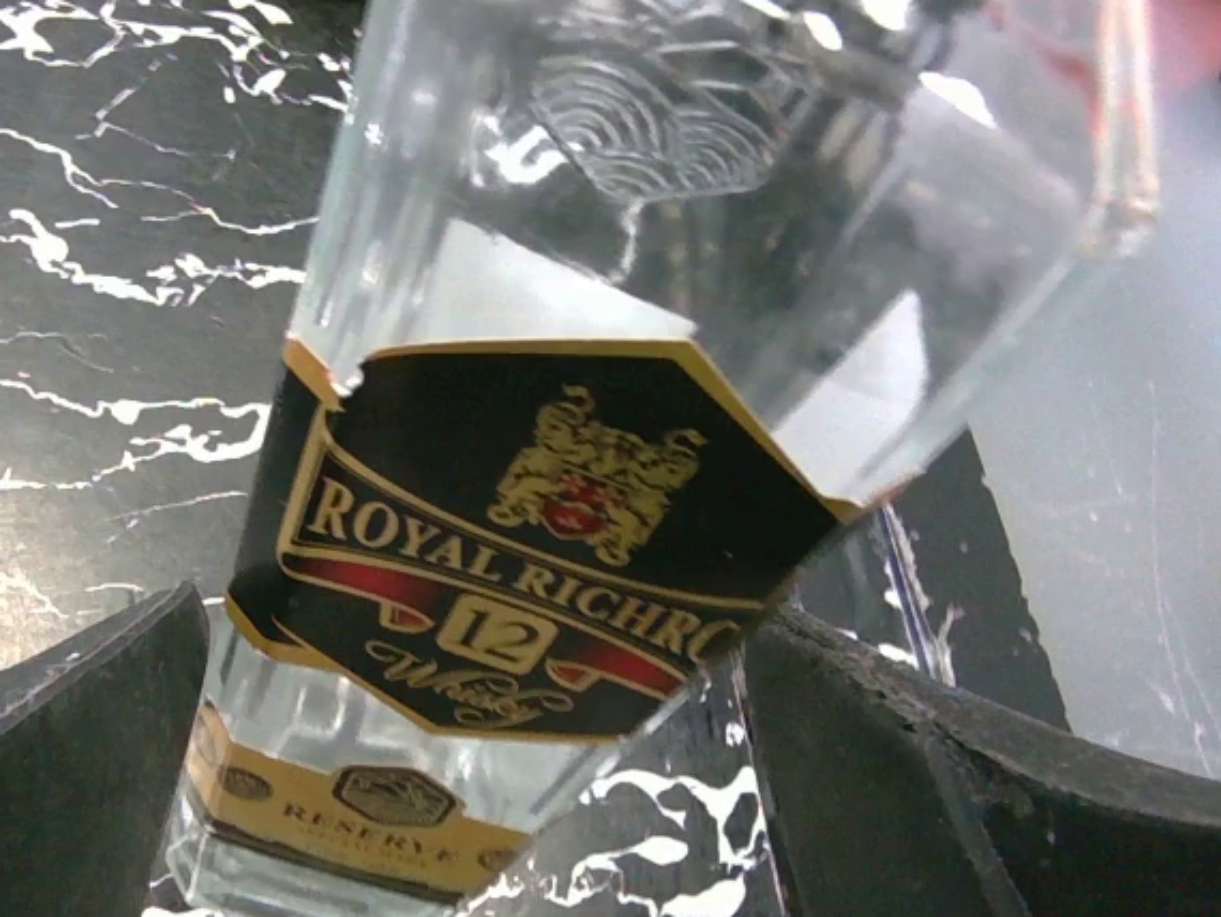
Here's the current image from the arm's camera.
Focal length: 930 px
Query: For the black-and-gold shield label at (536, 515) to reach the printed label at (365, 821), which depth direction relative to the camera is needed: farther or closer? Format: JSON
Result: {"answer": "farther"}
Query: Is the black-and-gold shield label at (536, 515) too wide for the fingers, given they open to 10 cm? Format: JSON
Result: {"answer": false}
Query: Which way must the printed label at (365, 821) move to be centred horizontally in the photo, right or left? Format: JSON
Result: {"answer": "right"}
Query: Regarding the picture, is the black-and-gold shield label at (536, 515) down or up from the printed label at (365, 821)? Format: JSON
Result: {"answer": "up"}
